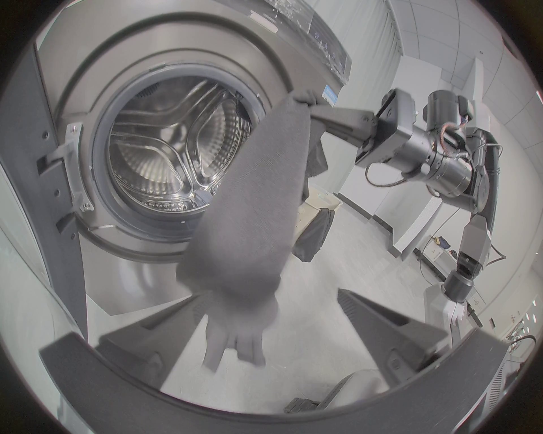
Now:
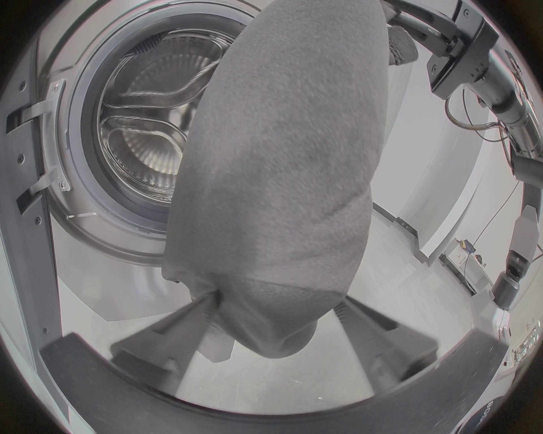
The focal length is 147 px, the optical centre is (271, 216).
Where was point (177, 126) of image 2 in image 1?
[168, 142]
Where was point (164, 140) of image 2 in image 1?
[155, 153]
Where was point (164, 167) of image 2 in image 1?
[153, 175]
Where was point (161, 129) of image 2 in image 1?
[153, 145]
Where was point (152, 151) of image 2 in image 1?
[143, 161]
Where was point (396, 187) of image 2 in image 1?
[373, 187]
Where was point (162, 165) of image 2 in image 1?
[151, 173]
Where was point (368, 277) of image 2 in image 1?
[340, 270]
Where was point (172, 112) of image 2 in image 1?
[163, 129]
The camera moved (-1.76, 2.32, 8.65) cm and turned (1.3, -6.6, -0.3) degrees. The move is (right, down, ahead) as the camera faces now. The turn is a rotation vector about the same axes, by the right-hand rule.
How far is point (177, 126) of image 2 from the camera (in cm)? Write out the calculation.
In image 1: (168, 142)
Lens distortion: too large to triangulate
Depth by eye ≈ 33.1 cm
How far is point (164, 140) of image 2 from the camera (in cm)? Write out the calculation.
In image 1: (155, 153)
Lens distortion: too large to triangulate
Depth by eye ≈ 33.6 cm
